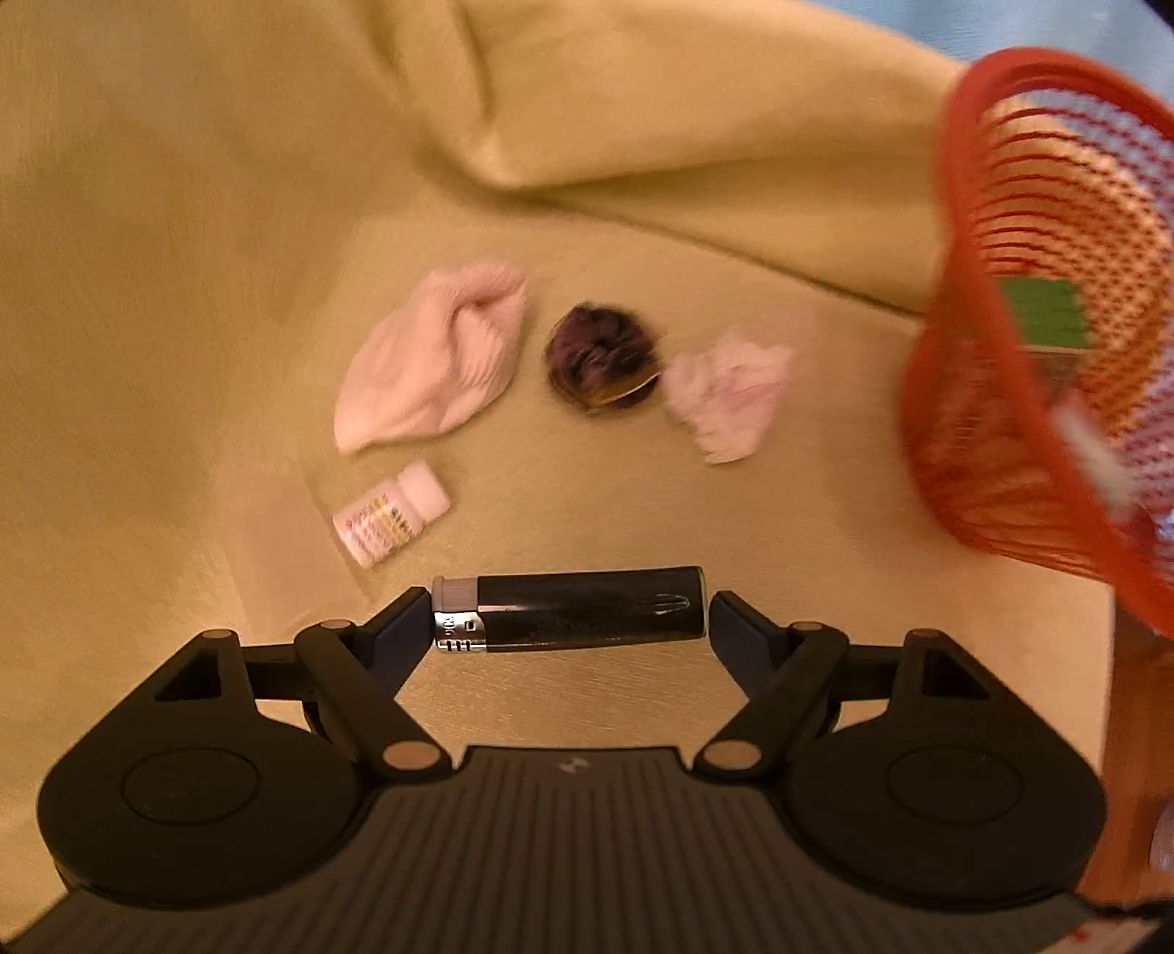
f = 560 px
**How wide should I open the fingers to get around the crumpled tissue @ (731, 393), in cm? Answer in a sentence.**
The real width of the crumpled tissue @ (731, 393) is roughly 5.5 centimeters.

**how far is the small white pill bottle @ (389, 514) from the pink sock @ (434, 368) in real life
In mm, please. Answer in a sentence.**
A string stretched from the pink sock @ (434, 368) to the small white pill bottle @ (389, 514) would measure 61 millimeters.

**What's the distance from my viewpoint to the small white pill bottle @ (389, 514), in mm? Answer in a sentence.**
The small white pill bottle @ (389, 514) is at a depth of 212 millimeters.

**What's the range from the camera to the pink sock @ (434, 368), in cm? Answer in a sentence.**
The camera is separated from the pink sock @ (434, 368) by 21.6 centimeters.

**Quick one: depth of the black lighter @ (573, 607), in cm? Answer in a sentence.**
From the viewpoint of this photo, the black lighter @ (573, 607) is 13.1 centimeters away.

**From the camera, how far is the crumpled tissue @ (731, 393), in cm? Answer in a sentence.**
The distance between the lens and the crumpled tissue @ (731, 393) is 23.7 centimeters.

